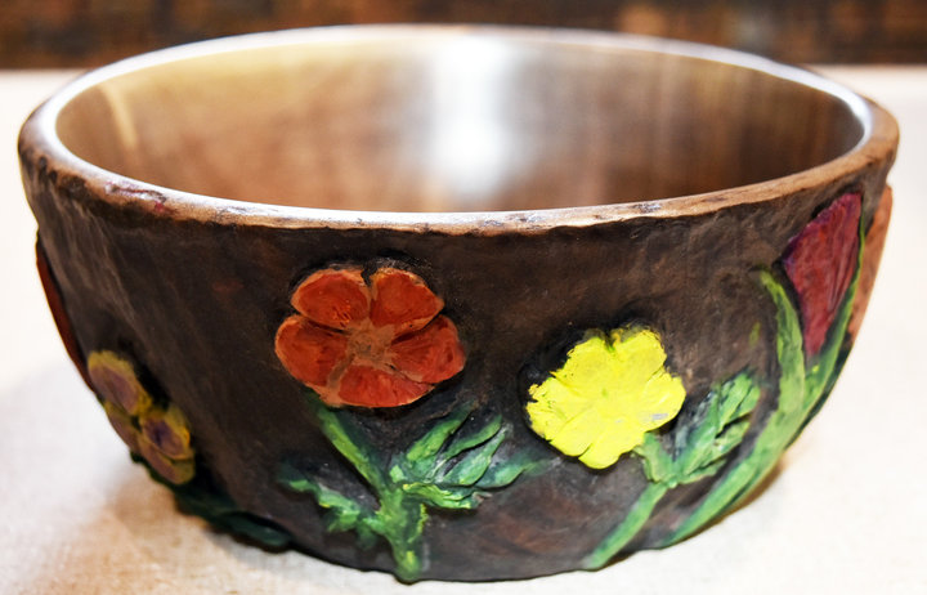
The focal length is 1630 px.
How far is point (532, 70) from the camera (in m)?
0.671
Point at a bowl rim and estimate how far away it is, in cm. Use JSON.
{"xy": [444, 224], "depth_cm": 40.3}
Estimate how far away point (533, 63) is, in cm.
66.9
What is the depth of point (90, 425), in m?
0.586
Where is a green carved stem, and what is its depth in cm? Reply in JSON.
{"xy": [789, 406], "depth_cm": 47.2}
